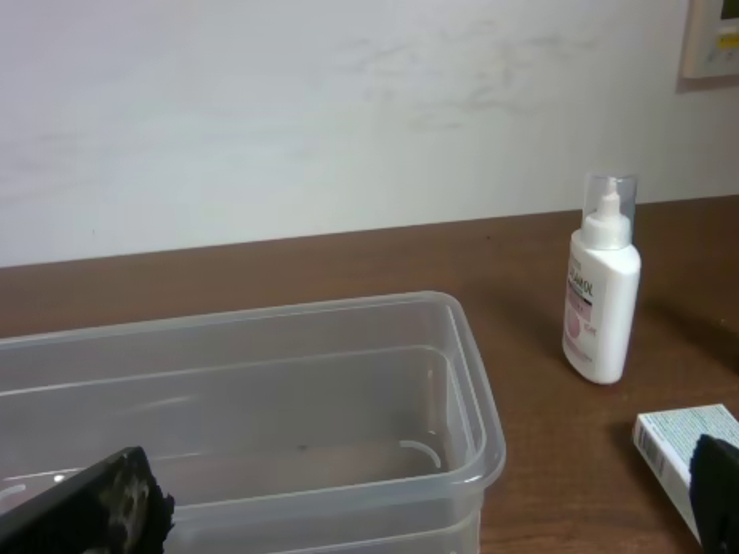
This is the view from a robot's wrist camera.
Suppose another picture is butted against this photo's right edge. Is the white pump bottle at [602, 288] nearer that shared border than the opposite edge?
Yes
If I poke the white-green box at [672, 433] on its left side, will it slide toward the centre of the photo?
No
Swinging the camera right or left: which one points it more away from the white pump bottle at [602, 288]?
Left
